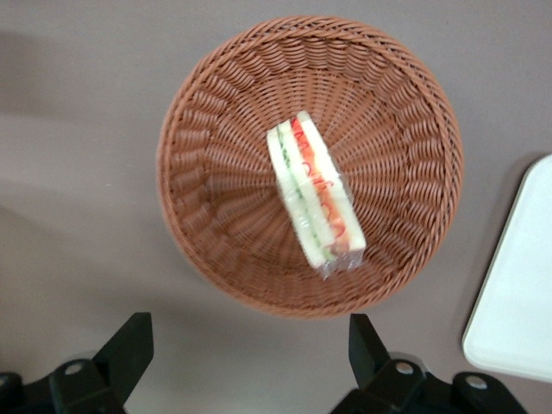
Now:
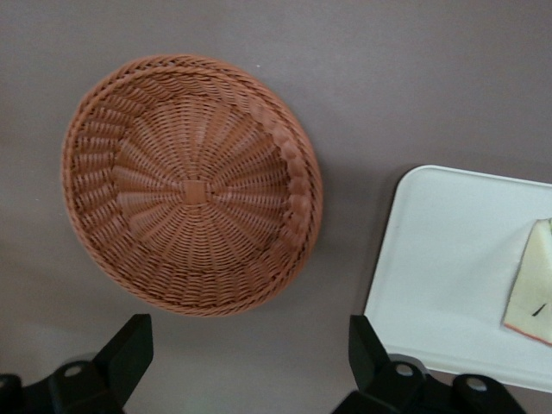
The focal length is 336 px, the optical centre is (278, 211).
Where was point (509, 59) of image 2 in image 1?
out of view
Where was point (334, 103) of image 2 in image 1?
[463, 84]
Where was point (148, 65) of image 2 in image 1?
[281, 29]
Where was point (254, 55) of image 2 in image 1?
[381, 28]
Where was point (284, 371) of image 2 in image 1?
hidden
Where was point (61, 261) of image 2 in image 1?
[129, 256]
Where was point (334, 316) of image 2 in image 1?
[436, 319]
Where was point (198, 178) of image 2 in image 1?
hidden
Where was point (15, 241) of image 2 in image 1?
[78, 233]
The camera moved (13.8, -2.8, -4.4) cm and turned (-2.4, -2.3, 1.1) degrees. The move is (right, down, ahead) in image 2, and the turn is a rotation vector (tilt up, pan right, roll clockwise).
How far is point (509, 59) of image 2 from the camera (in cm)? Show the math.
Same point in image 1: out of view, so can't triangulate
Depth by eye ~ 33.8 cm
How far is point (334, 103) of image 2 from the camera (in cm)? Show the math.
Same point in image 1: (463, 84)
Lens distortion: small
Corrected for the turn = (463, 84) rotated by (2.4, 2.3, -1.1) degrees = (482, 61)
Shift in x = 482 - 334 = 148 px
Pixels from centre = 482 - 278 = 204 px
Depth = (focal length * move right - pixels from centre * move ahead) / shift = (336 * 13.8 - 204 * (-4.4)) / 148 = (4636.8 - (-897.6)) / 148 = 5534.4 / 148 = 37.4 cm
